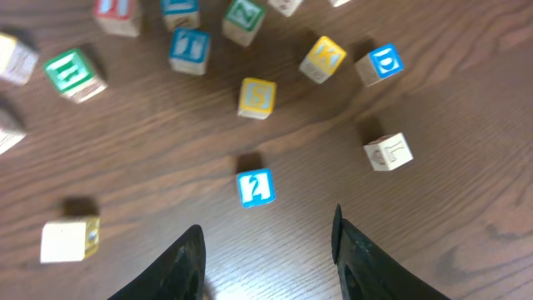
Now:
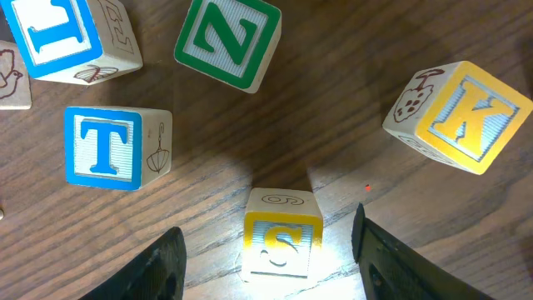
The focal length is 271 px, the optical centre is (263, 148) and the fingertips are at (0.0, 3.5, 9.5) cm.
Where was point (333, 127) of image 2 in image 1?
[278, 66]
